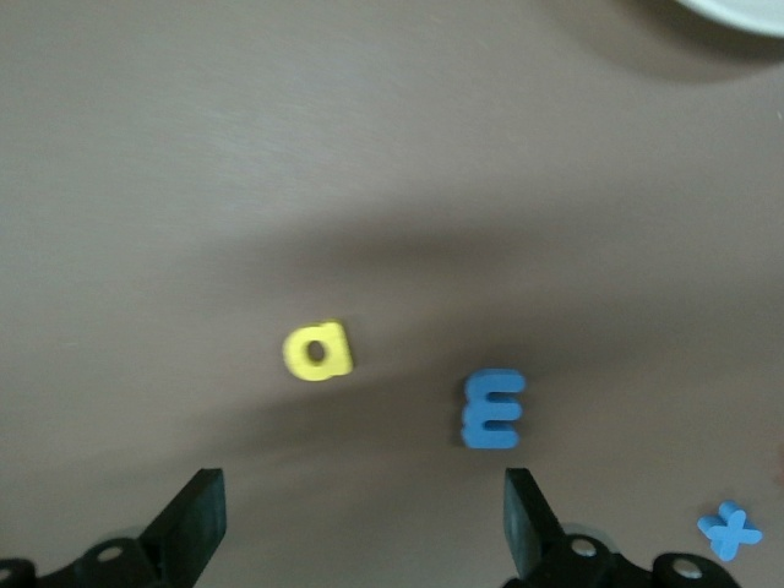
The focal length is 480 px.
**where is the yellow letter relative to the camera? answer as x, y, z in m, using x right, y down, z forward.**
(-0.029, 0.015, 0.203)

